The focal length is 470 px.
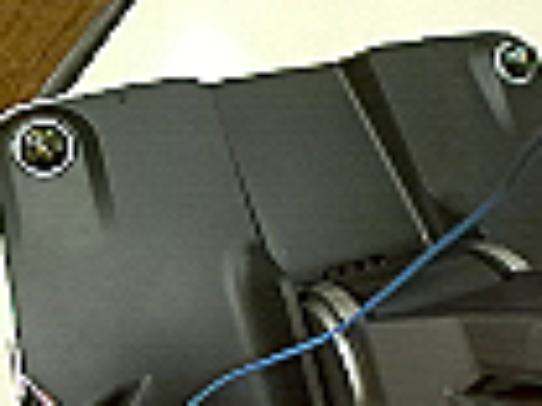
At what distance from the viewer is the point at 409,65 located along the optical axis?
566mm

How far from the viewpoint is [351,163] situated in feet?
1.755

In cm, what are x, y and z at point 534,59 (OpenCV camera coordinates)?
(31.2, -17.3, 60.8)

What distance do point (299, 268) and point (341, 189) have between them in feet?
0.339

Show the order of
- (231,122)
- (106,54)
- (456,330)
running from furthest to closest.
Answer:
(106,54) → (231,122) → (456,330)

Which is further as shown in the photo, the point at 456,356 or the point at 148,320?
the point at 148,320

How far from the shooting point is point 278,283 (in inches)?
15.45

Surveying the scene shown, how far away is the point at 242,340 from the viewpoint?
41.0 cm

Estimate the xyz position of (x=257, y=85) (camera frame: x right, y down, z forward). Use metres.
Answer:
(-0.016, -0.132, 0.534)

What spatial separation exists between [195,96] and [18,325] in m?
0.269

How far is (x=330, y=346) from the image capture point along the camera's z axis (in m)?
0.345

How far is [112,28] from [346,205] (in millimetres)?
496

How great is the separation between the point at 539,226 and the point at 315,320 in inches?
12.99

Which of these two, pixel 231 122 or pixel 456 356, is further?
pixel 231 122

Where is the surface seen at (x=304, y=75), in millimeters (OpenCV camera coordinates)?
(38, -148, 556)

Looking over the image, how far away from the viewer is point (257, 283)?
1.398 ft

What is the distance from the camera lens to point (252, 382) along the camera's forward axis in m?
0.387

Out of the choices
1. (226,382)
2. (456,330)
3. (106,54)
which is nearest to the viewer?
(456,330)

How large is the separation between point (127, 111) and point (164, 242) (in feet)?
0.441

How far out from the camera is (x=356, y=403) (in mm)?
325

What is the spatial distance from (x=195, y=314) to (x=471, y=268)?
228 millimetres

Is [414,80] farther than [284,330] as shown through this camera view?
Yes

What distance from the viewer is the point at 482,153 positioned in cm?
55.6
